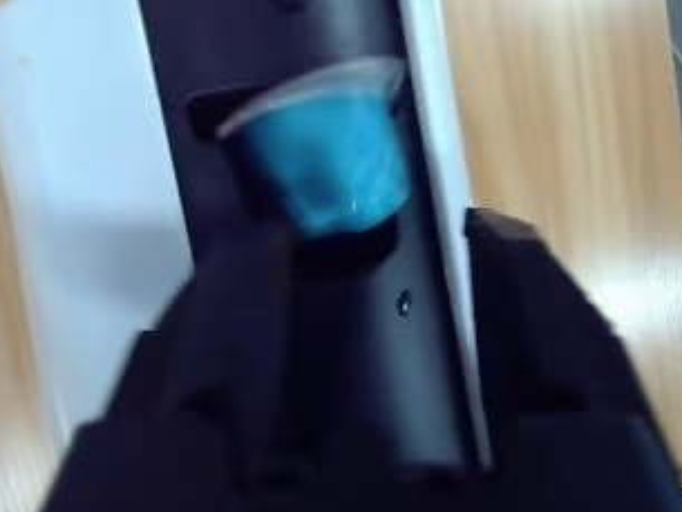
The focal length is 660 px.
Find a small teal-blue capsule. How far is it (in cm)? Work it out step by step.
Position in the image: (329, 155)
Opposite edges: (299, 79), (373, 227)
Size in the image = sqrt((373 - 299)^2 + (227 - 79)^2) = 165 px
Real size ≈ 3.0 cm
Depth = focal length * real size / size in the image = 660 * 3.0 / 165 = 12.0 cm
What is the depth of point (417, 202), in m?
0.121
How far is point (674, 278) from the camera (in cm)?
45.8
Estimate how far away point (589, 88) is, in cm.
42.5
